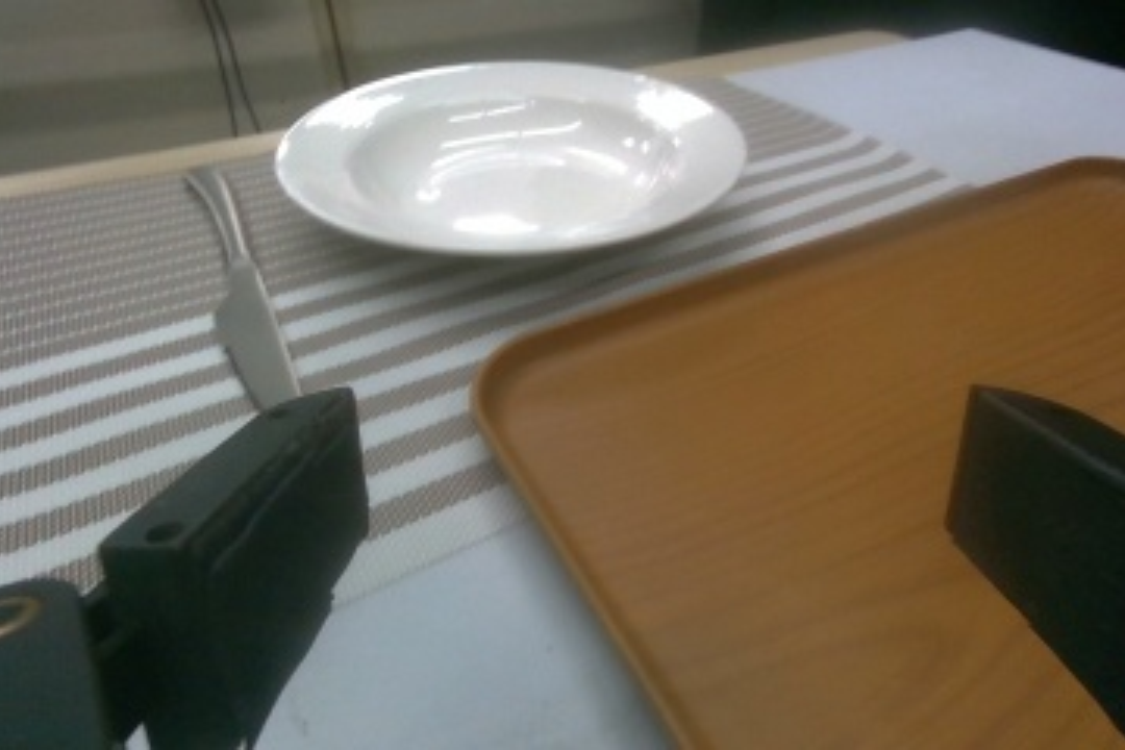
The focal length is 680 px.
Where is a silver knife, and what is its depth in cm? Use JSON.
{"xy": [242, 317], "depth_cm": 25.6}
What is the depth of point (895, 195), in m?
0.348
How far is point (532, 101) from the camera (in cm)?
37.5
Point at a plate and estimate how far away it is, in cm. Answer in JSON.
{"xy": [492, 157], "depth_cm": 35.7}
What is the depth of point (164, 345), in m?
0.245
